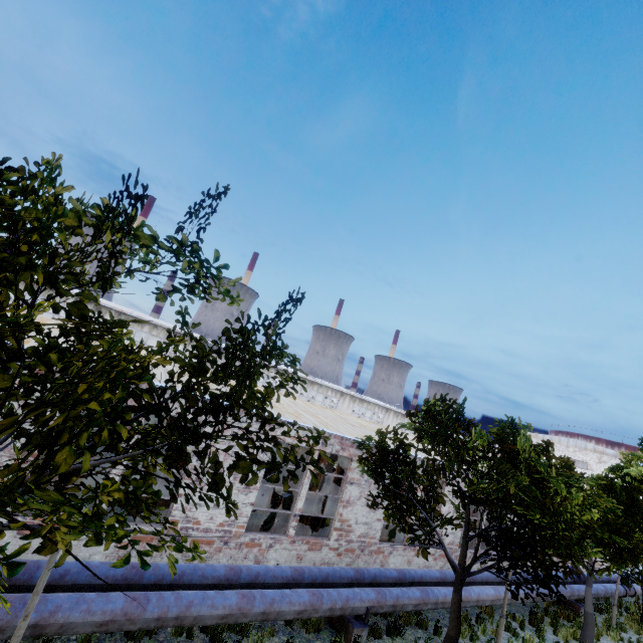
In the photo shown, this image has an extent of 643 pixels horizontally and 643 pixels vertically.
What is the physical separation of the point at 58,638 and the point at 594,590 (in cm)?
2366

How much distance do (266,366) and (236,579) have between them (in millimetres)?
7150

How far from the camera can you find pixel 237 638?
792cm

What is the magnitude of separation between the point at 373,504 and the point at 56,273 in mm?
8841

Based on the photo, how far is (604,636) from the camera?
48.4 feet

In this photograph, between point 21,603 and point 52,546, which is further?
point 21,603

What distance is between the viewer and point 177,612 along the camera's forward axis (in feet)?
21.7

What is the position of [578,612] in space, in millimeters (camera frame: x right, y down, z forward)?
(12738, 14433, 15953)

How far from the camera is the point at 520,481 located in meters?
7.04

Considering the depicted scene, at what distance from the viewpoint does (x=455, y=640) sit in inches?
335

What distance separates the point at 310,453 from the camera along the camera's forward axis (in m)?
3.57

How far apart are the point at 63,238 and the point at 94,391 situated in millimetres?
1517

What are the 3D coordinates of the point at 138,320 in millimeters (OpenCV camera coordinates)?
(-1166, -3, 2045)

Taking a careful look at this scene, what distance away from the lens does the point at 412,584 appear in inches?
452

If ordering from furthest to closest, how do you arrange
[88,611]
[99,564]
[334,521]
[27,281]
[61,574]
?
1. [334,521]
2. [99,564]
3. [61,574]
4. [88,611]
5. [27,281]

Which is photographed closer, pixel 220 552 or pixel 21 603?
pixel 21 603

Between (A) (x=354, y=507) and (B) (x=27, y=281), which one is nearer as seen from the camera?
(B) (x=27, y=281)

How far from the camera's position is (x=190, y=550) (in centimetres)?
327

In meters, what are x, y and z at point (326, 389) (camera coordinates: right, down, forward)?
(0.55, 8.19, 38.81)

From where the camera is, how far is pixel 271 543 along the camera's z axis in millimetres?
11219

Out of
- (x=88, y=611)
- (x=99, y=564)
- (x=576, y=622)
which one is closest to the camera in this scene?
(x=88, y=611)

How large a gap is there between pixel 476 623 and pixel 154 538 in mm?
12243

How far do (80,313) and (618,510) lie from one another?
12256 millimetres
